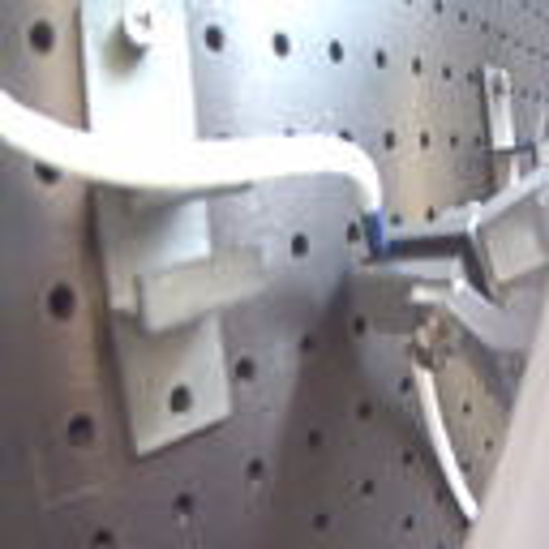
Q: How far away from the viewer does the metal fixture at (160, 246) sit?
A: As far as I can tell, the metal fixture at (160, 246) is 0.111 metres from the camera.
